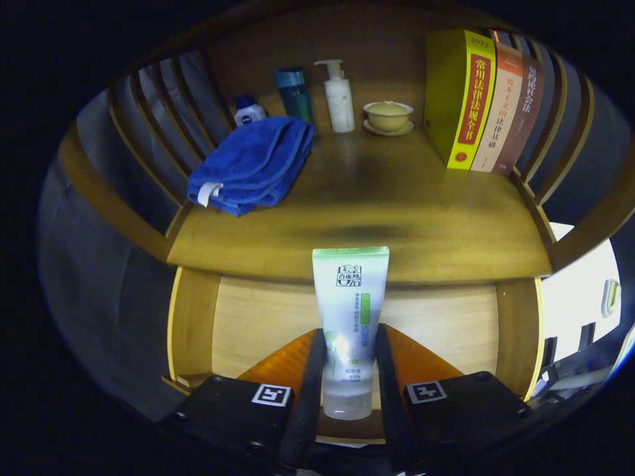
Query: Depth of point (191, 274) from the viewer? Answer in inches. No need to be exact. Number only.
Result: 13
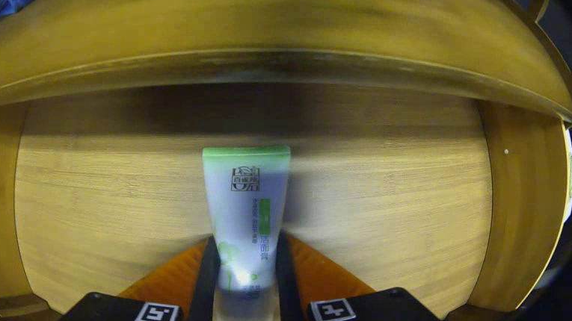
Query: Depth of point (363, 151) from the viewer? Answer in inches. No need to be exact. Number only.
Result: 7
